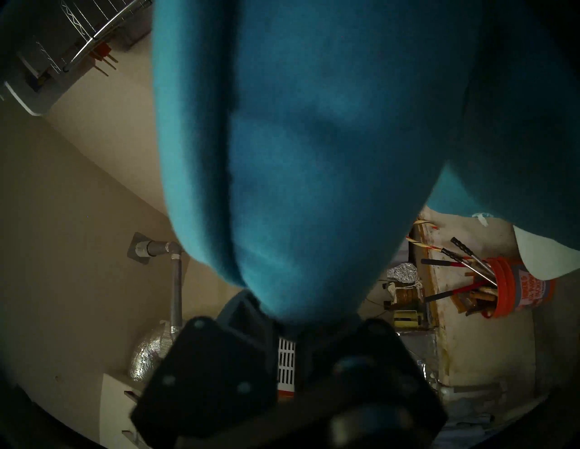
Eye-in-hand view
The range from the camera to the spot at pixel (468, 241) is 1.18 m.
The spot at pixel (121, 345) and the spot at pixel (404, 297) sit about 2.52 m from each other.
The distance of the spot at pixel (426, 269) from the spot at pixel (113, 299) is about 2.60 m.
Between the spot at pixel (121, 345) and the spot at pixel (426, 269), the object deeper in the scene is the spot at pixel (121, 345).
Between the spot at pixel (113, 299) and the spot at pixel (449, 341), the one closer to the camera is the spot at pixel (449, 341).
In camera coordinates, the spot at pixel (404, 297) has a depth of 1.44 m.
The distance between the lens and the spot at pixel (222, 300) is 2.39 m.
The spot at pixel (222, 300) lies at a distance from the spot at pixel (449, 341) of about 2.11 m.
